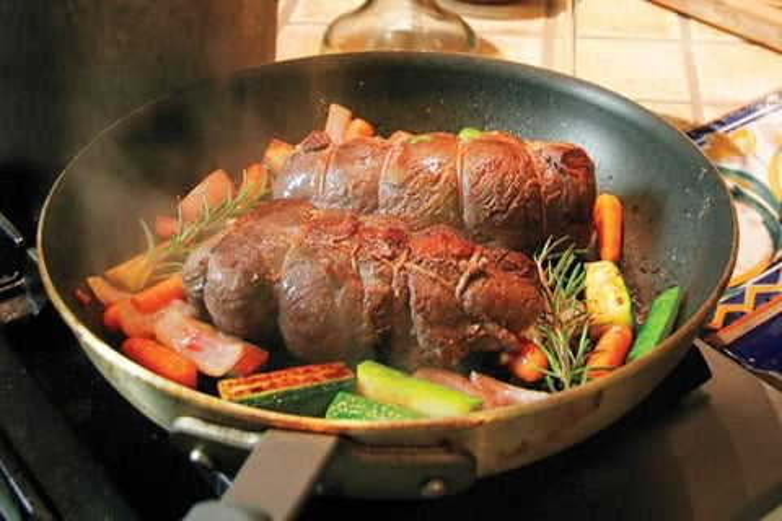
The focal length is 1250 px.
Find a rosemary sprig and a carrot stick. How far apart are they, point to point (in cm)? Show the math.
Rosemary sprig: pixel (562, 316), depth ≈ 54.8 cm
Carrot stick: pixel (162, 360), depth ≈ 53.0 cm
Offset in the image plane ≈ 17.3 cm
Depth offset = 54.8 − 53.0 = 1.8 cm
Total distance = √(offset in the image plane² + depth offset²) = √(17.3² + 1.8²) = 17.4 cm
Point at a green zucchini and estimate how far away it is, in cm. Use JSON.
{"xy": [292, 388], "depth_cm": 50.5}
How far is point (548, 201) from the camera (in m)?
0.564
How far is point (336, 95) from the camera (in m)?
0.664
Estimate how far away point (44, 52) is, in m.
0.549
